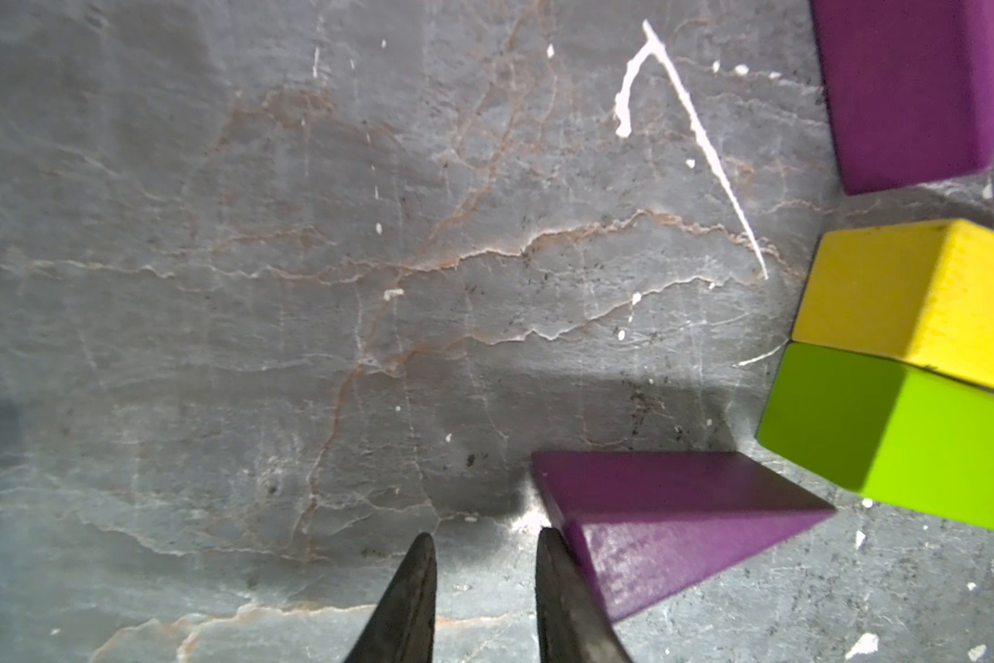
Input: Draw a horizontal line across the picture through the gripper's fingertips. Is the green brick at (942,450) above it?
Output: Yes.
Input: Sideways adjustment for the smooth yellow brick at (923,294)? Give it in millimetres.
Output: Just about 94 mm right.
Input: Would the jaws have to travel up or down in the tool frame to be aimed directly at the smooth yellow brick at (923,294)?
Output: It's up in the gripper's frame.
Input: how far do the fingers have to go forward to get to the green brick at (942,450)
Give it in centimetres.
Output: Estimated 0.5 cm.
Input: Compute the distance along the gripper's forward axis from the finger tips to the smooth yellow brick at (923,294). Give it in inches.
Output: It's 0.6 in.
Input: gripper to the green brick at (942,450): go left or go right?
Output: Right, judging by the image.
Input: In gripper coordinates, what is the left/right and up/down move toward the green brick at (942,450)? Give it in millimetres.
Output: Move the gripper 102 mm right and 27 mm up.
